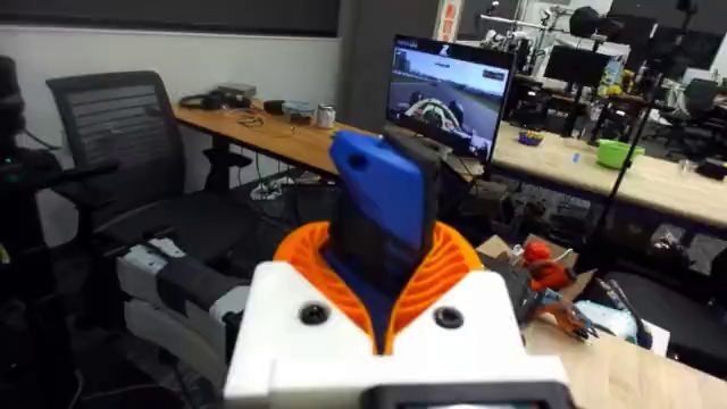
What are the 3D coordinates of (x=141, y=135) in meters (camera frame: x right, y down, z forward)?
(-0.912, -0.251, 1.673)

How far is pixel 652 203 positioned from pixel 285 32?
7.331ft

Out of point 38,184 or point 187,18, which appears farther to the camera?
point 187,18

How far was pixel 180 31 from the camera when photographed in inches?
79.57

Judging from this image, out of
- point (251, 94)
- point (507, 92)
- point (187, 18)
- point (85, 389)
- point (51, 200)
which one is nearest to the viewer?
point (507, 92)

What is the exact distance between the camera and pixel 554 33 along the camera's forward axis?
18.970ft

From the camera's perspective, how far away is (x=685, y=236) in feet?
8.174

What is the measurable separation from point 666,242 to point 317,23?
2574 millimetres

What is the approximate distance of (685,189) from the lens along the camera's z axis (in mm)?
2137

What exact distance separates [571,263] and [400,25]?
7.314 ft

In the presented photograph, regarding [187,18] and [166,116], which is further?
[187,18]

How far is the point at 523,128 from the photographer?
279.8cm

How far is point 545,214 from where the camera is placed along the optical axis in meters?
2.854

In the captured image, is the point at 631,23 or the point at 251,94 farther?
the point at 631,23

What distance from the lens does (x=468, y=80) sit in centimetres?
139.7

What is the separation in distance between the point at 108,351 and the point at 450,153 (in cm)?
153.4

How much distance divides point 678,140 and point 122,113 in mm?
6720

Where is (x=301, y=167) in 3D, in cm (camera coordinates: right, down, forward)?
(-25.7, -11.8, 161.1)

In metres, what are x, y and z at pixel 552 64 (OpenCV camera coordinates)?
(2.221, -1.613, 4.995)

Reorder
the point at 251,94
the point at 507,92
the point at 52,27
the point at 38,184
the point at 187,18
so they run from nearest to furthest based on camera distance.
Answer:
the point at 38,184 < the point at 507,92 < the point at 52,27 < the point at 187,18 < the point at 251,94

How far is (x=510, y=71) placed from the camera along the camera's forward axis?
1.286 metres

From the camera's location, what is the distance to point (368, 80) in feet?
10.192

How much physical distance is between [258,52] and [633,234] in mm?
2425
